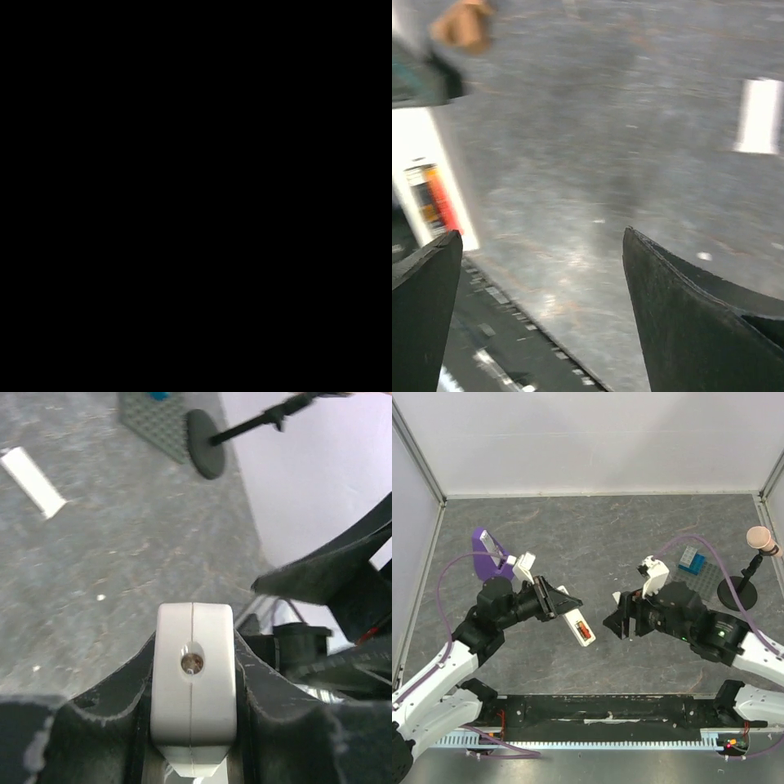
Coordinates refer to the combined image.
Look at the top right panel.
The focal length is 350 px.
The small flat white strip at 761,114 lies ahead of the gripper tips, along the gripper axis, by 6 inches.
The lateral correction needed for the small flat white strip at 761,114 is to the right.
